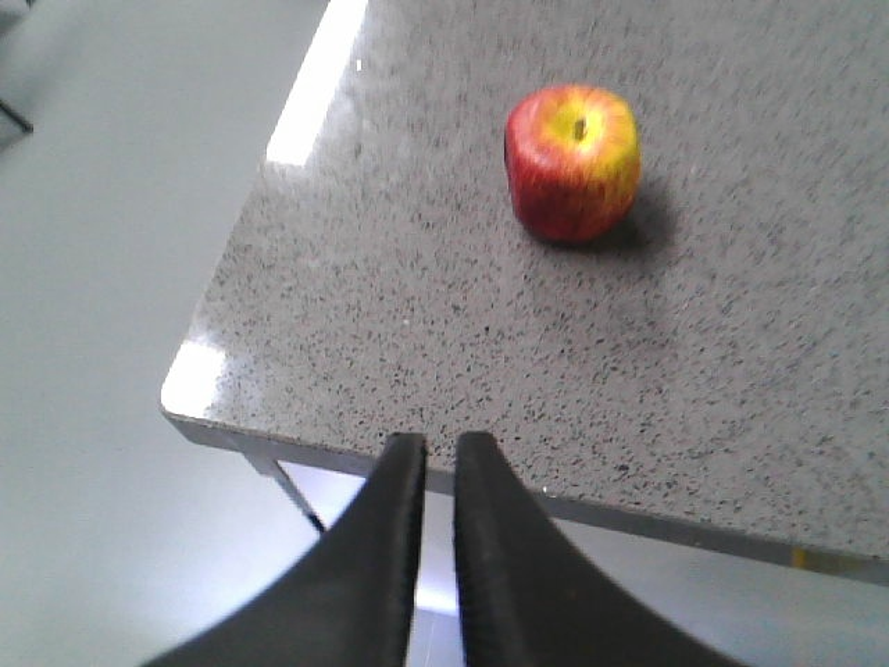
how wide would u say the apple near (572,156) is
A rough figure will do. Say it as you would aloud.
Six centimetres
